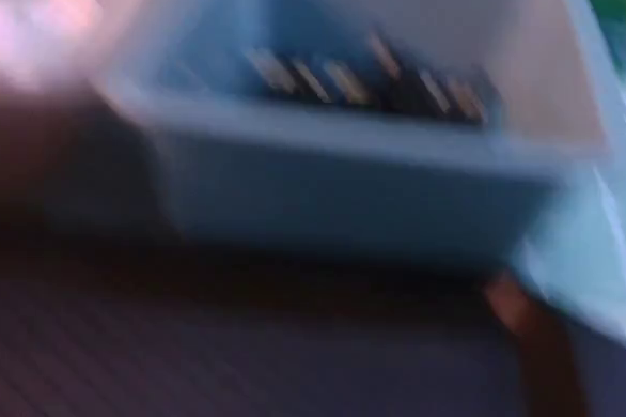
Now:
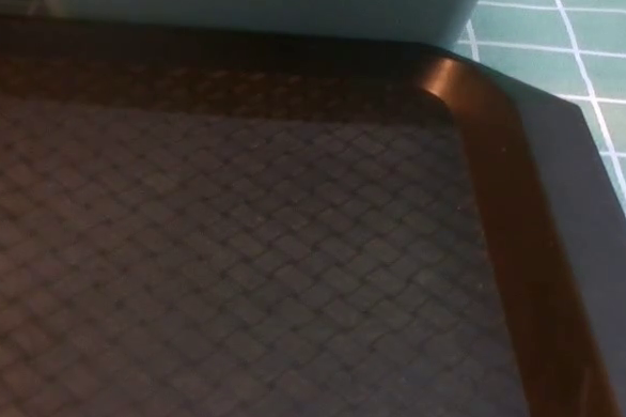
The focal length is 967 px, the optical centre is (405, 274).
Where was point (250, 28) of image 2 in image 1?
[337, 251]
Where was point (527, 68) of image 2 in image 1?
[585, 296]
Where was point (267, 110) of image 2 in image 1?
[346, 324]
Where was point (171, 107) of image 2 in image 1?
[262, 317]
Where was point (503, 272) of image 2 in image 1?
out of view
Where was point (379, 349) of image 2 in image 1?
out of view
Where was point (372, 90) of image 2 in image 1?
[441, 310]
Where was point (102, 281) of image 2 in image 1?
out of view
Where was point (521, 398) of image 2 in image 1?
out of view
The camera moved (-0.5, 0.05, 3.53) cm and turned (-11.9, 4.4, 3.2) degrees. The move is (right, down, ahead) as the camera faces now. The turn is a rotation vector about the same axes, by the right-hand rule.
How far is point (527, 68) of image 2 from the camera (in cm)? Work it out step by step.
Same point in image 1: (585, 296)
Lens distortion: small
With the camera's turn undone = (585, 296) rotated by (11.9, -4.4, -3.2) degrees = (507, 86)
Parallax in x = 507 - 527 = -20 px
Pixels from centre = 507 - 405 = 102 px
Depth = (focal length · move right - pixels from centre · move ahead) / parallax = (967 · (-0.5) - 102 · 3.53) / (-20) = (-483.5 - 360.06) / (-20) = -843.56 / (-20) = 42.2 cm
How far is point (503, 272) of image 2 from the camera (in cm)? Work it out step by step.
Same point in image 1: out of view, so can't triangulate
Depth by eye ≈ 31.3 cm
